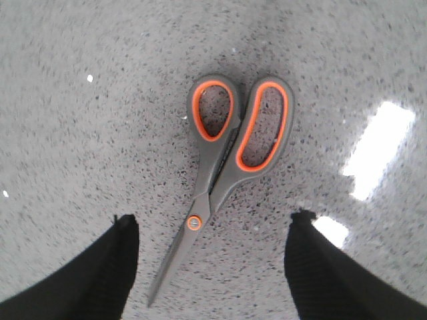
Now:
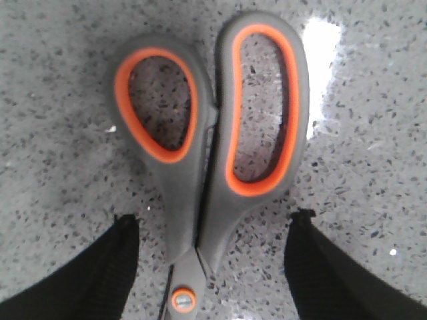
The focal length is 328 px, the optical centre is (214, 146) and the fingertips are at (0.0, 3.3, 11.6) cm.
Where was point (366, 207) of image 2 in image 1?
[314, 201]
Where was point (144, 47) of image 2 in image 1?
[214, 79]
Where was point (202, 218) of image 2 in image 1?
[217, 179]
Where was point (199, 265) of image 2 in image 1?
[208, 205]
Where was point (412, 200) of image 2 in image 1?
[343, 205]
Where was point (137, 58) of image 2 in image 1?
[208, 84]
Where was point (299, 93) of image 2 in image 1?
[286, 123]
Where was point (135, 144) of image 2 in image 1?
[194, 128]
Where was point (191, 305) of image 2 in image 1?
[197, 226]
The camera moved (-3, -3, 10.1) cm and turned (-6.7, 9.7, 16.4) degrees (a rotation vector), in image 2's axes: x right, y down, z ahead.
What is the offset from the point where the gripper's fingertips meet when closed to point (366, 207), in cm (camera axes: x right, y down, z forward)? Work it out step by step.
Match in image 1: (314, 201)
Lens distortion: small
With the camera's turn undone = (314, 201) rotated by (6.7, -9.7, -16.4) degrees = (261, 140)
Disparity in x = 261 - 366 = -105 px
Pixels from centre = 261 - 214 = 47 px
Depth = (focal length * move right - pixels from centre * move ahead) / disparity = (328 * (-3) - 47 * 10.1) / (-105) = (-984 - 474.7) / (-105) = -1458.7 / (-105) = 13.9 cm
Right of the camera = (x - centre x) * depth / focal length = (366 - 214) * 13.9 / 328 = 6.4 cm
Down from the camera = (y - centre y) * depth / focal length = (207 - 146) * 13.9 / 328 = 2.6 cm
From the fingertips = (right, down, depth) - fingertips = (6.4, 2.6, 13.9) - (0.0, 3.3, 11.6) = (6.4, -0.7, 2.3) cm
Between the fingers? no
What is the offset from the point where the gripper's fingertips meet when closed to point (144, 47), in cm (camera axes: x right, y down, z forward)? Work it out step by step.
Match in image 1: (214, 79)
Lens distortion: small, but the shift is too small to rely on once the turn is undone
Depth by eye ≈ 12.2 cm
Right of the camera = (x - centre x) * depth / focal length = (144 - 214) * 12.2 / 328 = -2.6 cm
Down from the camera = (y - centre y) * depth / focal length = (47 - 146) * 12.2 / 328 = -3.7 cm
From the fingertips = (right, down, depth) - fingertips = (-2.6, -3.7, 12.2) - (0.0, 3.3, 11.6) = (-2.6, -7.0, 0.6) cm
Between the fingers? no
